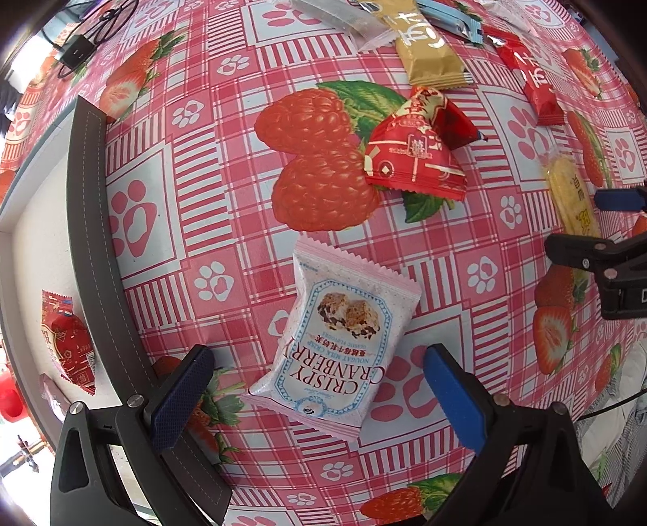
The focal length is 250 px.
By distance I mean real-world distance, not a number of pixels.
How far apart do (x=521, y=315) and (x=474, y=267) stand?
0.151 ft

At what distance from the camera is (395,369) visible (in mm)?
104

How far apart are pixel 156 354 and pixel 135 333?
16 millimetres

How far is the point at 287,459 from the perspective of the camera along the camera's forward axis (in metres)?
0.107

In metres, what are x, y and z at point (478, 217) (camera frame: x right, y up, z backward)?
(0.076, 0.028, -0.098)

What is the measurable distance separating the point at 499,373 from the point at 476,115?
0.469ft

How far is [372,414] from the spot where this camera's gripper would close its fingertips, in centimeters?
4.8

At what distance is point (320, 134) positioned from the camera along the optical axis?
97mm

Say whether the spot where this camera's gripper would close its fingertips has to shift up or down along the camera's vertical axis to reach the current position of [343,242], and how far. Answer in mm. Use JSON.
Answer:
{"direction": "up", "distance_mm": 48}

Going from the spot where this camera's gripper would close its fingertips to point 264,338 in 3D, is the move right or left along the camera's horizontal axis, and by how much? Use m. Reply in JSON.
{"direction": "left", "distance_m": 0.023}

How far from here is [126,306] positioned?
10.0 cm

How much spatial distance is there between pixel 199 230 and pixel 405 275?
0.091m

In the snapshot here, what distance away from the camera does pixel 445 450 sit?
10.8 cm

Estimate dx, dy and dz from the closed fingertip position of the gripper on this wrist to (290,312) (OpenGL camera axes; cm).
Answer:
(-1.1, 2.0, 2.9)

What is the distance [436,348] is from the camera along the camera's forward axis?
9.4cm

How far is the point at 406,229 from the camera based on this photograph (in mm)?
99

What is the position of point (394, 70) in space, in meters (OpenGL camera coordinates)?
(0.040, 0.108, -0.093)

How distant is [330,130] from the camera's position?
9.7 centimetres

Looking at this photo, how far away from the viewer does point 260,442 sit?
10.6 centimetres

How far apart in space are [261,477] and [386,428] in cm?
8.0

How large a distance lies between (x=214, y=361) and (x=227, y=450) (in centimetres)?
5.9

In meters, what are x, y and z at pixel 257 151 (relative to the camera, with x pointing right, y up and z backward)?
(-0.027, 0.054, -0.097)
